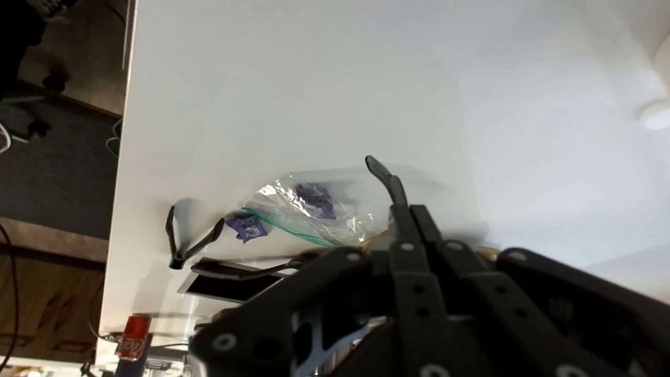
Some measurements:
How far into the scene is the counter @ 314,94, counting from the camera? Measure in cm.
Maybe 34.6 cm.
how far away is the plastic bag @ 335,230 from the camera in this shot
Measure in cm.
56.2 cm.
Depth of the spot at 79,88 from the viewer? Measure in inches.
Depth: 65.6 in.
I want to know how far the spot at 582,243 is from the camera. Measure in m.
0.608 m.
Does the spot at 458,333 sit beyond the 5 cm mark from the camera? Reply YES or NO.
YES
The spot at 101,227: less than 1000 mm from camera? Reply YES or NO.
NO
